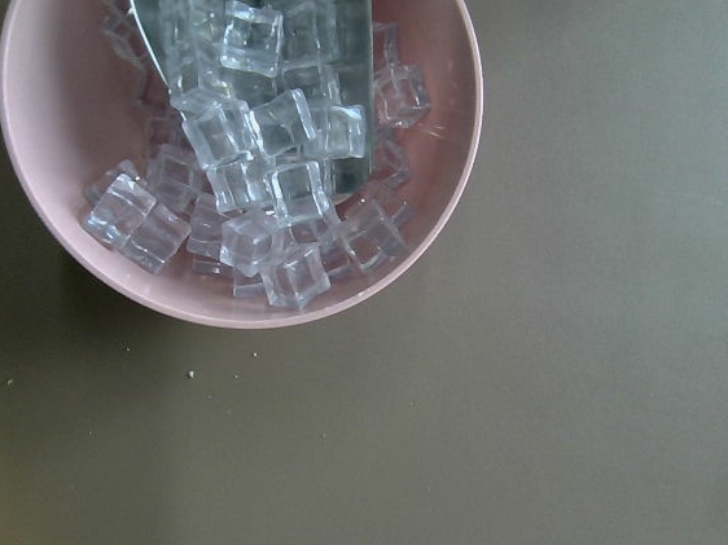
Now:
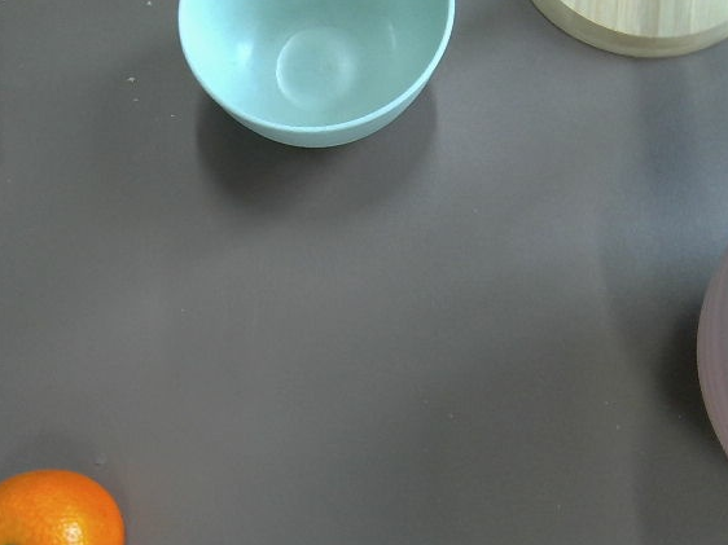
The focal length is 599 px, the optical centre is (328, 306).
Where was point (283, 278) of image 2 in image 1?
out of view
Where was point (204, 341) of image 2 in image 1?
out of view
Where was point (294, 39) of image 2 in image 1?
out of view
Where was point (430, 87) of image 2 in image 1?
out of view
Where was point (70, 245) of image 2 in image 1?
out of view
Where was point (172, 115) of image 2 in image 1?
out of view
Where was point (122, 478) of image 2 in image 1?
out of view
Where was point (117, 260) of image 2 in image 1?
out of view
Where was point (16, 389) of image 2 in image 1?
out of view
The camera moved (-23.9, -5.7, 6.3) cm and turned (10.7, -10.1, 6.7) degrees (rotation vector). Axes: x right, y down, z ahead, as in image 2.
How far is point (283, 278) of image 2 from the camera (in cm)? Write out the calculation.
Same point in image 1: out of view, so can't triangulate
Estimated depth ≈ 32.8 cm
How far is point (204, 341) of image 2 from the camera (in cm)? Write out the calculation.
Same point in image 1: out of view, so can't triangulate
Estimated depth ≈ 32.5 cm
